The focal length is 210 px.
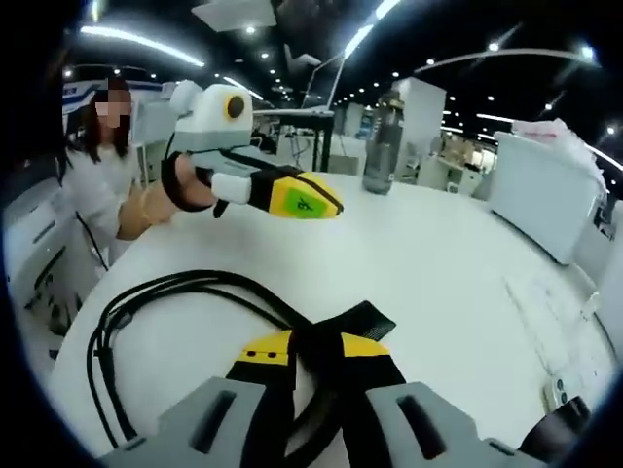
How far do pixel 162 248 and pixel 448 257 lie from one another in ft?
1.196

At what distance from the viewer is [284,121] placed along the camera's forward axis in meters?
0.638

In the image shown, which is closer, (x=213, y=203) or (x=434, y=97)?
(x=213, y=203)

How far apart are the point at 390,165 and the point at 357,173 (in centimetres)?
161.6

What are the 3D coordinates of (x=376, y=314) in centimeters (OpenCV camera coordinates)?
(4.2, 6.3, 14.8)

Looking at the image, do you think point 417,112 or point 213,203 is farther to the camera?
point 417,112

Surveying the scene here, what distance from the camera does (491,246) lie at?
11.48 inches

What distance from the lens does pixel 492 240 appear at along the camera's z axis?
31.7cm

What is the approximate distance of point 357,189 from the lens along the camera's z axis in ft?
1.524

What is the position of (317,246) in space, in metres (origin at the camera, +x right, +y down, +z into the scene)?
(-0.005, 0.014, 0.234)

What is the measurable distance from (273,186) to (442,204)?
1.613ft

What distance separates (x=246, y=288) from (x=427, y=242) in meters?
0.248

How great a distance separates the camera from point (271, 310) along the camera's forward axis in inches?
5.74

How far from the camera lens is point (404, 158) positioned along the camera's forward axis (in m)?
4.119

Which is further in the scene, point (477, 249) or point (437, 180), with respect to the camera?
point (437, 180)

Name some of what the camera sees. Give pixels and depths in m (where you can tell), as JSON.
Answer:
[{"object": "black strap", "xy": [359, 319], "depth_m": 0.142}, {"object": "coiled black cable", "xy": [165, 302]}]

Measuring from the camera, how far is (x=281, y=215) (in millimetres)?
148

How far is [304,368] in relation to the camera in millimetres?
107
